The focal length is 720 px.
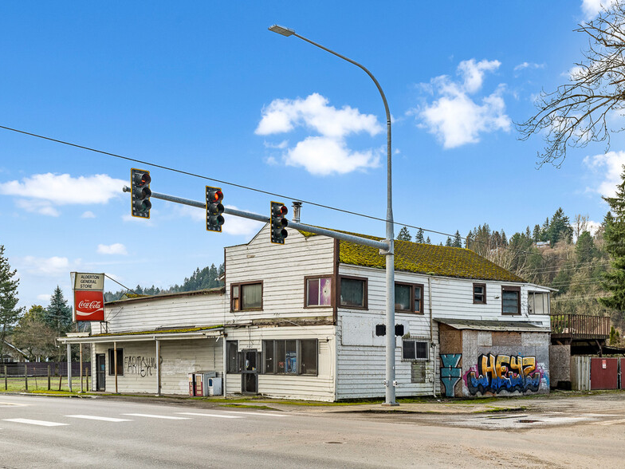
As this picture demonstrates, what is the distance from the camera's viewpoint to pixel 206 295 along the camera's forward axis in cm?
3338

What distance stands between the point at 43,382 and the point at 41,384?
567cm

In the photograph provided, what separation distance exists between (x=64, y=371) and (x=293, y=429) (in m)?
66.1

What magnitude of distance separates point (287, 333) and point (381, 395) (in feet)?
15.0

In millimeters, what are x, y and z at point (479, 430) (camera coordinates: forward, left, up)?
(15735, -3622, -4247)

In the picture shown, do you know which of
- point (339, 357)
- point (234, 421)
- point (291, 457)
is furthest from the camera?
point (339, 357)

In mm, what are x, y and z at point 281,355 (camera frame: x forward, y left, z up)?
(29497, 1256, -4939)

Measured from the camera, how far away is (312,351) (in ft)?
93.4

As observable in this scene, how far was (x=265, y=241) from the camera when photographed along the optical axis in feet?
103

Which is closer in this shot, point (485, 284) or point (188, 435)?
point (188, 435)

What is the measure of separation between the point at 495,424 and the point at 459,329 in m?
14.2

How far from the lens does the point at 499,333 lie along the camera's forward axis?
3292 centimetres

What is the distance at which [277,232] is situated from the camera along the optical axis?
66.8ft

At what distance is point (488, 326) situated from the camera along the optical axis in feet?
106

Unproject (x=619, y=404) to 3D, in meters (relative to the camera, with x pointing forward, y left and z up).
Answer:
(25.53, -10.75, -5.97)

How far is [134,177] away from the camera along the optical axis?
1770 cm

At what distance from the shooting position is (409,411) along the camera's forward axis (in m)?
21.9

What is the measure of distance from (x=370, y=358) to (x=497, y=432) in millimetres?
14006

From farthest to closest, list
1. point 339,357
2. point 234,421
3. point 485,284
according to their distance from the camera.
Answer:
point 485,284 → point 339,357 → point 234,421

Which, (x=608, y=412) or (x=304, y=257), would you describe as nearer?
(x=608, y=412)

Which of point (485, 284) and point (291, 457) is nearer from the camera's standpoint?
point (291, 457)

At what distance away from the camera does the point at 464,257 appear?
3722cm

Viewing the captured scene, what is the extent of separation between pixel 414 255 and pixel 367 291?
5.27 metres
